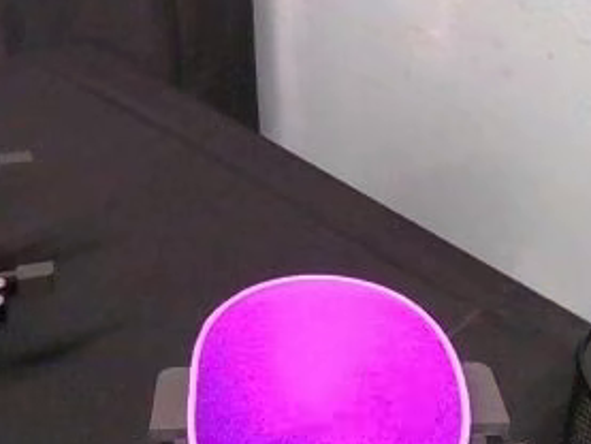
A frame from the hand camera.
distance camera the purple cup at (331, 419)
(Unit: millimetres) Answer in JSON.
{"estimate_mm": 178}
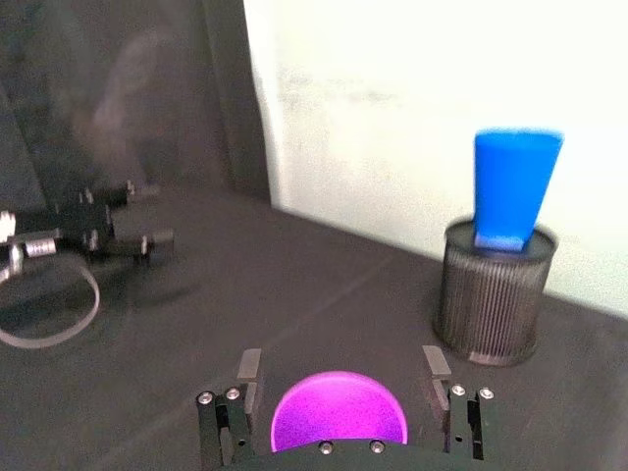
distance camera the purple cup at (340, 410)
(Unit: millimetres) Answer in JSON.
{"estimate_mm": 203}
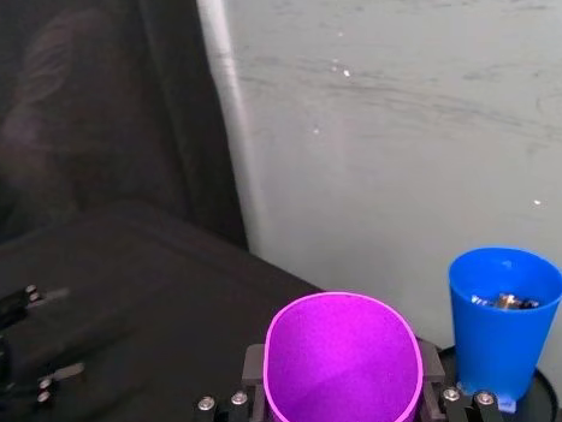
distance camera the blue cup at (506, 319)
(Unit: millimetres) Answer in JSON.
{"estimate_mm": 240}
